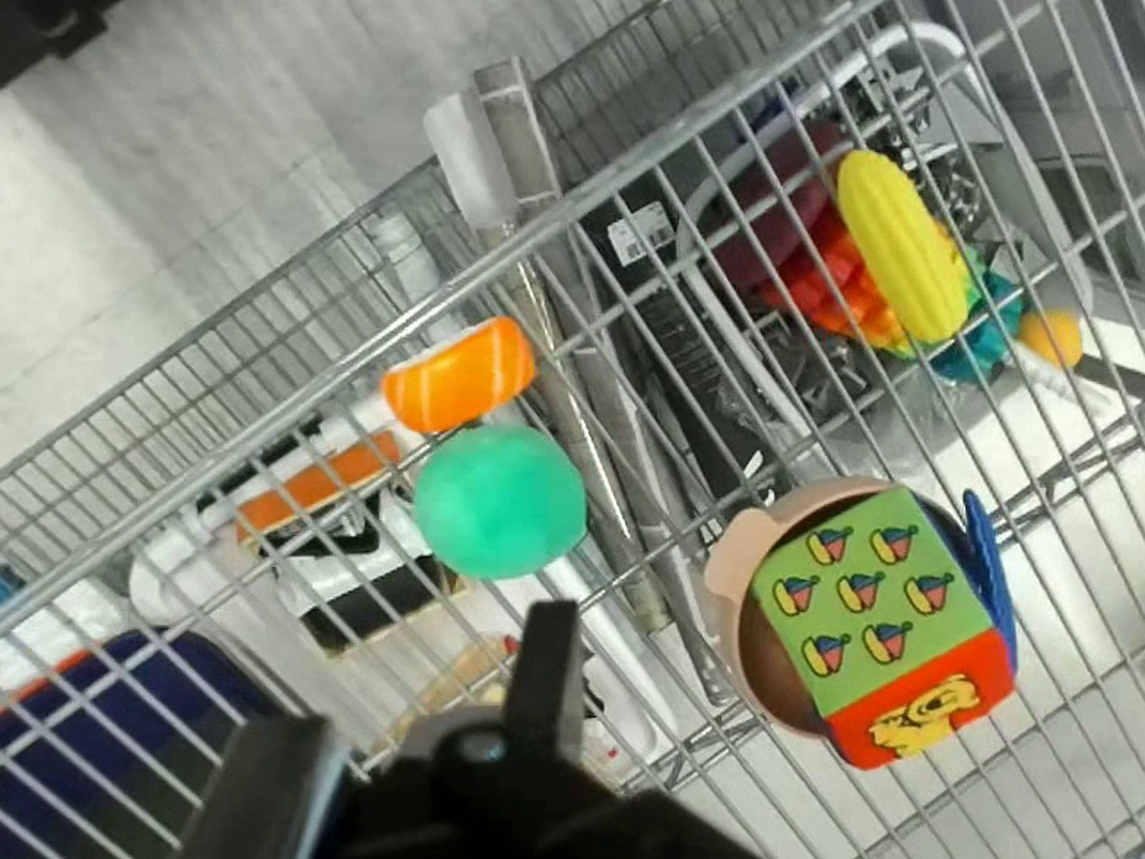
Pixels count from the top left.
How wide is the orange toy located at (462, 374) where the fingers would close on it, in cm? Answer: roughly 3.1 centimetres
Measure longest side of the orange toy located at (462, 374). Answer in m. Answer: roughly 0.060 metres
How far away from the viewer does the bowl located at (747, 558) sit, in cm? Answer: roughly 45.2 centimetres
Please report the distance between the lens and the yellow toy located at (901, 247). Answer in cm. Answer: roughly 44.6 centimetres
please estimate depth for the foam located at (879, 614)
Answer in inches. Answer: roughly 16.9 inches
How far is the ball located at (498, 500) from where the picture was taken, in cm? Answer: roughly 40.4 centimetres
